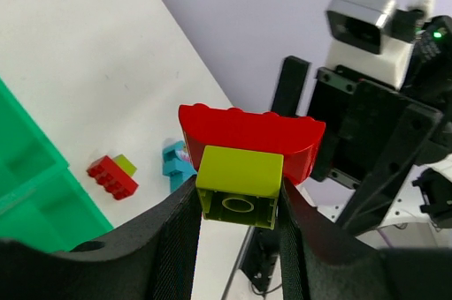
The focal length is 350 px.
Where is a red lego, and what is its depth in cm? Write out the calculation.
Pixel: (268, 132)
Edges: (184, 134), (316, 152)
Apparent size = √((316 - 184)² + (152 - 134)²) = 133 px
True size ≈ 5.7 cm
Depth = focal length · true size / apparent size = 350 · 5.7 / 133 = 15.0 cm
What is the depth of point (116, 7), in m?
0.633
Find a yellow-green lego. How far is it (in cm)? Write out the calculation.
Pixel: (239, 181)
Edges: (197, 180), (279, 192)
Apparent size = √((279 - 197)² + (192 - 180)²) = 83 px
True size ≈ 3.1 cm
Depth = focal length · true size / apparent size = 350 · 3.1 / 83 = 13.1 cm
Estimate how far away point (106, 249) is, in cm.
7.3
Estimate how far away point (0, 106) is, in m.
0.339
